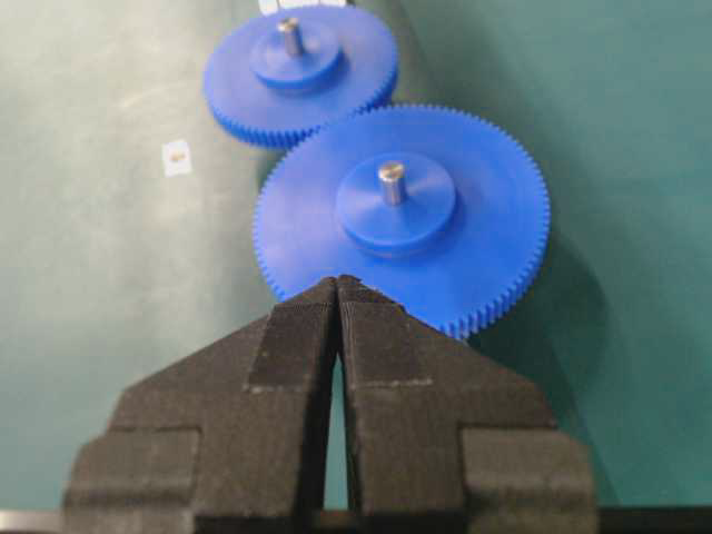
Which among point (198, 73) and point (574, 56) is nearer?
point (574, 56)

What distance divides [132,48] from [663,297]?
0.430 m

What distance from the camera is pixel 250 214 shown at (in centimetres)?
45.0

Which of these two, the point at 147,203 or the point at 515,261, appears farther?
the point at 147,203

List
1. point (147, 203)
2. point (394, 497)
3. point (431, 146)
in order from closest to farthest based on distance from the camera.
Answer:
point (394, 497)
point (431, 146)
point (147, 203)

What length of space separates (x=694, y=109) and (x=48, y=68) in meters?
0.471

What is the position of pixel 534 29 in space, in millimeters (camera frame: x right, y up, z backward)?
(128, 174, -506)

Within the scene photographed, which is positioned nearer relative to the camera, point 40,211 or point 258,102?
point 258,102

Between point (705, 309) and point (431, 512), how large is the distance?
1.111 feet

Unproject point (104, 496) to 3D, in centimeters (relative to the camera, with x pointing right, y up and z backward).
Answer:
(-2.6, -2.3, -7.5)

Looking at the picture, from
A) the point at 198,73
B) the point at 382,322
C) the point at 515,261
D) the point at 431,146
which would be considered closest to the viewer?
the point at 382,322

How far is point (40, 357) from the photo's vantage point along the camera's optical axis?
1.356 ft

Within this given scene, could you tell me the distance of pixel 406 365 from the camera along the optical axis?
101 mm

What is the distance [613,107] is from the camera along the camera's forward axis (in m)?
0.454

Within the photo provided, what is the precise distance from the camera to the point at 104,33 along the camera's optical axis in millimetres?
585

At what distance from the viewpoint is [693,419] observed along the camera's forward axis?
0.336 metres

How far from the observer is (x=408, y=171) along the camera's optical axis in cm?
36.3

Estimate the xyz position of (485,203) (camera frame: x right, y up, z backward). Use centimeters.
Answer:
(6.6, 3.7, -35.7)

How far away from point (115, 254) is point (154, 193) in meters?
0.051

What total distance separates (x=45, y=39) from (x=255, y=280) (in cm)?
32.9

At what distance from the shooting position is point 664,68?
46.5cm

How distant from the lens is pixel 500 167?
36.7 centimetres

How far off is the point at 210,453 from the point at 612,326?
1.068 feet
